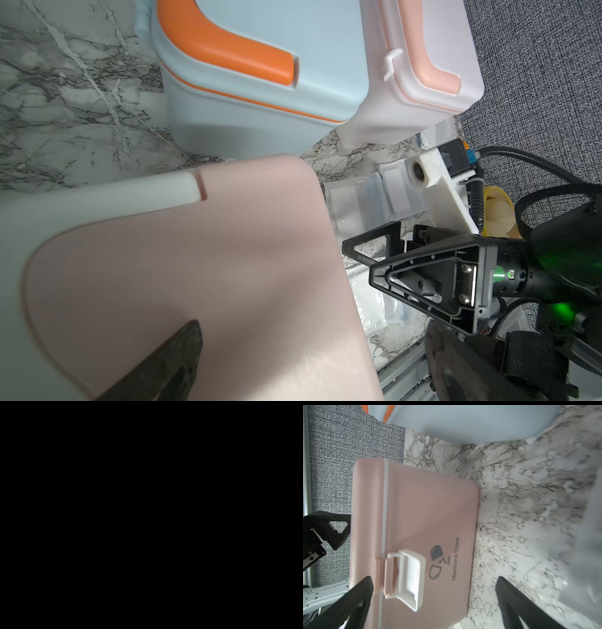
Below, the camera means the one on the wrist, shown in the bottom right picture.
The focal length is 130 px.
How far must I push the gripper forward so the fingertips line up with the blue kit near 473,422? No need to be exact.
That'd be 0.08 m.
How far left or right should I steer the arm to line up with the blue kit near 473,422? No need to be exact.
Something like 0.03 m to the right.
